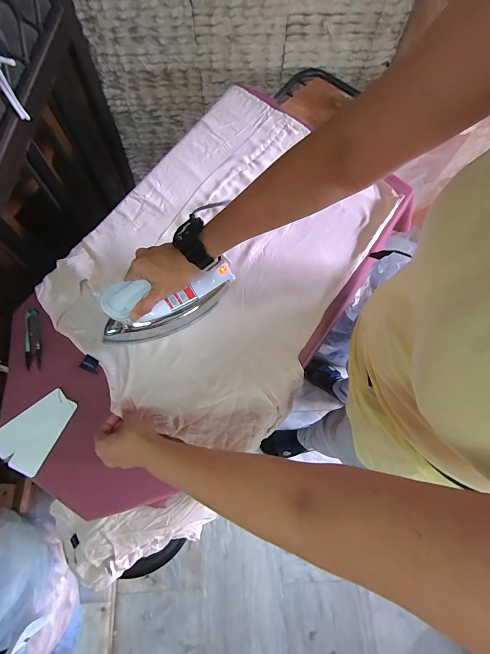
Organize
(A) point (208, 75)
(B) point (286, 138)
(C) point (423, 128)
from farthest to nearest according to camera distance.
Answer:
(A) point (208, 75) → (B) point (286, 138) → (C) point (423, 128)

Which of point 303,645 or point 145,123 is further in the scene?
point 303,645

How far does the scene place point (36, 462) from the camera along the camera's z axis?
0.481 meters

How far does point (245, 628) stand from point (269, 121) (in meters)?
1.541

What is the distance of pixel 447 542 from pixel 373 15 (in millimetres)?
946

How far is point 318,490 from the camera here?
0.267 metres

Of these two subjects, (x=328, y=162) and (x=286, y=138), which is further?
(x=286, y=138)

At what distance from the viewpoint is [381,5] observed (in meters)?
0.658

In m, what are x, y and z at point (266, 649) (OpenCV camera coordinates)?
(0.071, 1.084, 1.055)

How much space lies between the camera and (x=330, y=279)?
604 mm

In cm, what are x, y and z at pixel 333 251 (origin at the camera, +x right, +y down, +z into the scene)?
(17.4, -15.0, 62.1)

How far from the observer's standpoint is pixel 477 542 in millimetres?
167

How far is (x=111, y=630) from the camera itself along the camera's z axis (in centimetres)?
105.4

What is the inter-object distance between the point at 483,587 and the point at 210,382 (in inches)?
16.46

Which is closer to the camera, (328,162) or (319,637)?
(328,162)

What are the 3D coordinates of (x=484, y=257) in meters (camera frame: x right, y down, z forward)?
(0.166, -0.048, 0.218)

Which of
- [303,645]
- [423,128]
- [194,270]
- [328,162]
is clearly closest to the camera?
[423,128]

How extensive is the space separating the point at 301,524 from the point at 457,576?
0.123m

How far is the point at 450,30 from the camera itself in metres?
0.216

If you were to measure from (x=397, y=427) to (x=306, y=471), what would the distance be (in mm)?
157

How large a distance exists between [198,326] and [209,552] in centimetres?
98.4

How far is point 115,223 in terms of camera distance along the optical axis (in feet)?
1.947

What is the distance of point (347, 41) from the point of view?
717 mm
